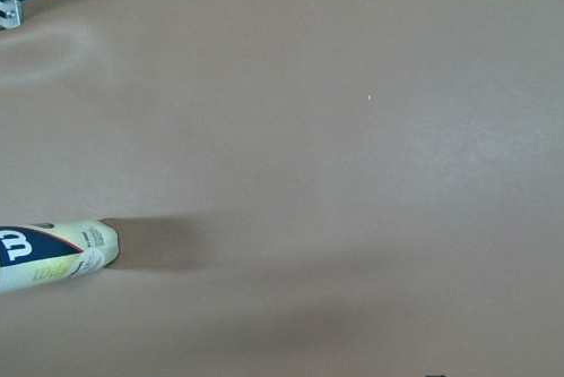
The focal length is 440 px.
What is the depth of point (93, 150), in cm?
62.9
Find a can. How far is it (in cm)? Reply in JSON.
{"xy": [5, 258], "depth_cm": 44.3}
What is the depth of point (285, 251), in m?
0.593
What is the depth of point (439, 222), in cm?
55.7
